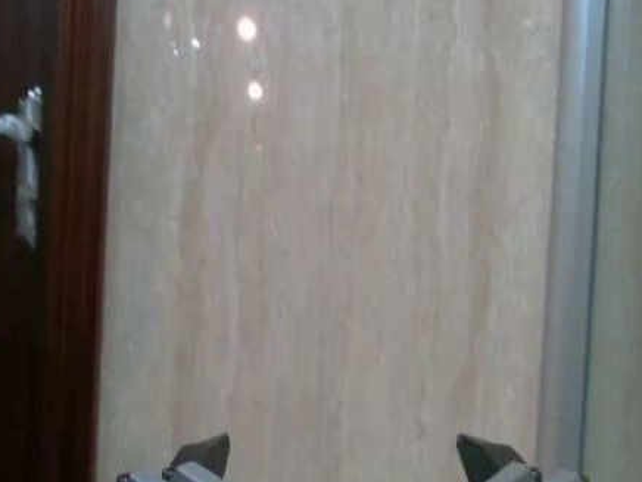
### At what distance from the camera does the surface at (287,118) appear, in cm? Return JSON.
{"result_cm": 54.8}

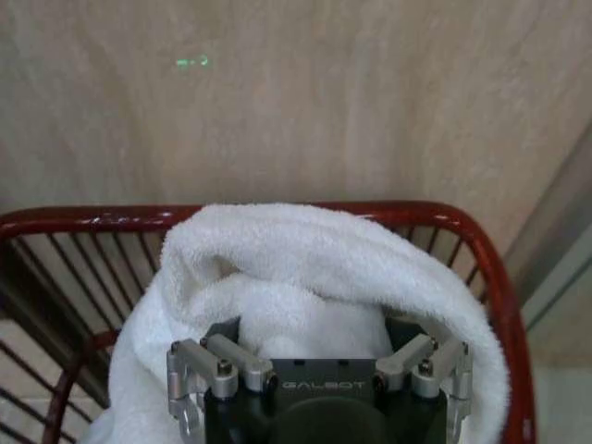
### At what distance from the camera does the surface at (561,38) appear, in cm? Return JSON.
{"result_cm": 20.8}

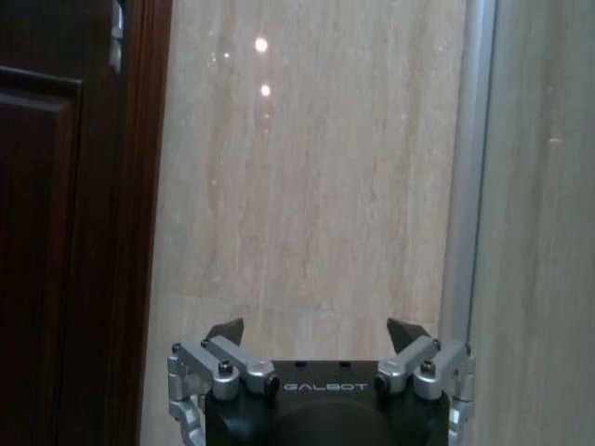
### At what distance from the camera does the surface at (211,210) appear, in cm? Return JSON.
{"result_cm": 50.4}

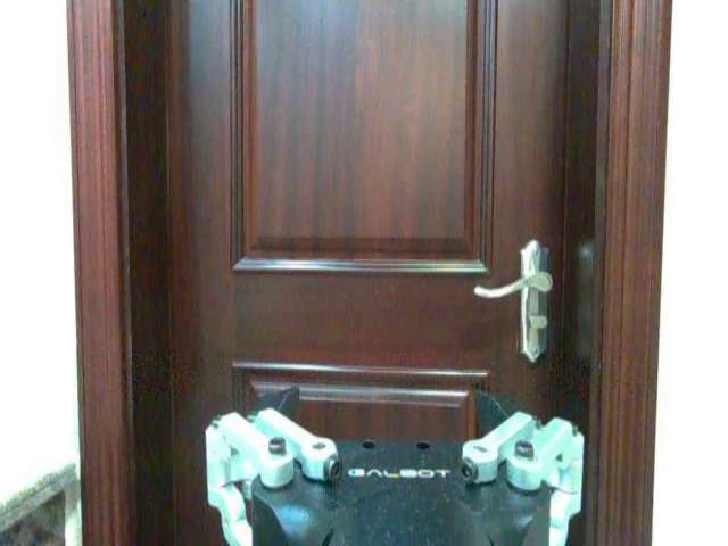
### At what distance from the camera does the surface at (208,26) appear, in cm? Return JSON.
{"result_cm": 64.7}

